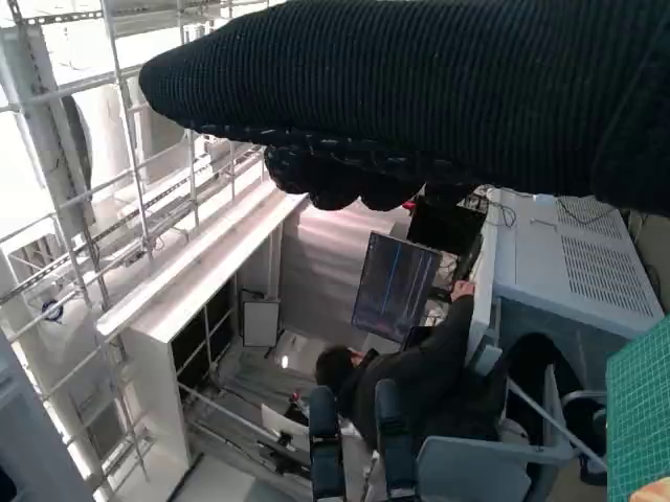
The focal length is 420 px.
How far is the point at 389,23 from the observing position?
0.068 m

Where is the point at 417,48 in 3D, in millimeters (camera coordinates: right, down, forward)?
(13, -32, 66)

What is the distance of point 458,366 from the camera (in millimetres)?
1078

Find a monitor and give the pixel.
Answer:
(393,288)

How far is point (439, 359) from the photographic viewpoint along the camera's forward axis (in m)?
1.059

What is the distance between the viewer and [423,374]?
3.428ft

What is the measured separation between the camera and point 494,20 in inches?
2.43

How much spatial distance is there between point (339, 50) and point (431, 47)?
0.050ft

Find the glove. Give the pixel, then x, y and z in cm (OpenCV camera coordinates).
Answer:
(440, 95), at (1.7, -2.4, 6.6)

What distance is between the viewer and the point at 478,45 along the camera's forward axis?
63 mm

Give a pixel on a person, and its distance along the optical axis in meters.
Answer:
(420, 378), 1.043 meters

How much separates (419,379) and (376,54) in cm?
105.6

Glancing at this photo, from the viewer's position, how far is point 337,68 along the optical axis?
7.1cm

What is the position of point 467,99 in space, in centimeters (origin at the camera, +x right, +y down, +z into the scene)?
(2.1, -2.3, 6.5)

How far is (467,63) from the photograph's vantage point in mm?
64
